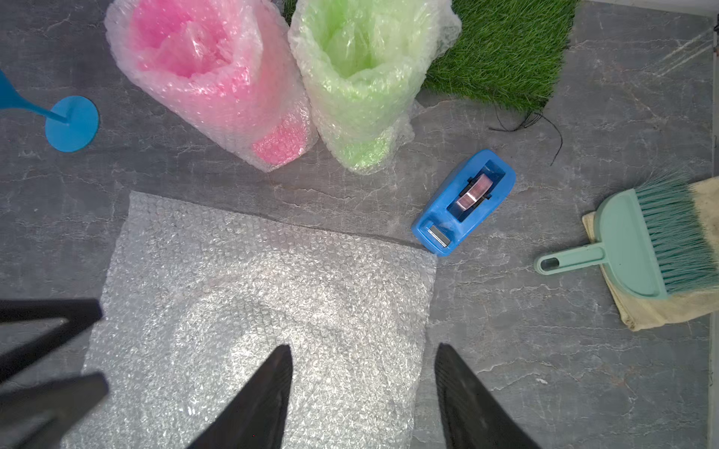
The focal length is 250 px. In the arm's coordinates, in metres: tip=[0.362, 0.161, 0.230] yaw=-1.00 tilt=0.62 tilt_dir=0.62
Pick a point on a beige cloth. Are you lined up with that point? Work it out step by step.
Beige cloth: at (660, 310)
Spot straight below the gripper: (368, 292)
Error right in the picture ~ 0.333 m
Error up in the picture ~ -0.013 m
Picture right, in the arm's axes = (cos(yaw), sin(yaw)) = (cos(-1.00), sin(-1.00)) = (0.540, -0.841)
Picture up, in the arm's axes = (-sin(yaw), cos(yaw)) = (0.841, 0.540)
Move = error right * picture right + error up * picture up = 0.333 * (0.540, -0.841) + (-0.013) * (0.841, 0.540) = (0.169, -0.287) m
New position = tip + move = (0.362, 0.161) + (0.169, -0.287) = (0.531, -0.126) m
Length of the move = sqrt(0.169**2 + (-0.287)**2) = 0.333 m
Lined up (within 0.02 m)? 0.333 >= 0.02, so no
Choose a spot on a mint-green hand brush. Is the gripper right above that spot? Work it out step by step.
Mint-green hand brush: at (653, 240)
Spot straight below the gripper: (368, 292)
Error right in the picture ~ 0.330 m
Error up in the picture ~ 0.061 m
Picture right, in the arm's axes = (cos(yaw), sin(yaw)) = (cos(-1.00), sin(-1.00)) = (0.540, -0.841)
Picture up, in the arm's axes = (-sin(yaw), cos(yaw)) = (0.841, 0.540)
Move = error right * picture right + error up * picture up = 0.330 * (0.540, -0.841) + 0.061 * (0.841, 0.540) = (0.230, -0.245) m
New position = tip + move = (0.362, 0.161) + (0.230, -0.245) = (0.592, -0.084) m
Length of the move = sqrt(0.230**2 + (-0.245)**2) = 0.336 m
Lined up (within 0.02 m)? 0.336 >= 0.02, so no
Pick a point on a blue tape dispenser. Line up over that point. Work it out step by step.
Blue tape dispenser: at (466, 202)
Spot straight below the gripper: (368, 292)
Error right in the picture ~ 0.103 m
Error up in the picture ~ 0.094 m
Picture right, in the arm's axes = (cos(yaw), sin(yaw)) = (cos(-1.00), sin(-1.00)) = (0.540, -0.841)
Picture up, in the arm's axes = (-sin(yaw), cos(yaw)) = (0.841, 0.540)
Move = error right * picture right + error up * picture up = 0.103 * (0.540, -0.841) + 0.094 * (0.841, 0.540) = (0.135, -0.036) m
New position = tip + move = (0.362, 0.161) + (0.135, -0.036) = (0.497, 0.125) m
Length of the move = sqrt(0.135**2 + (-0.036)**2) = 0.140 m
Lined up already (within 0.02 m)? 0.140 >= 0.02, so no
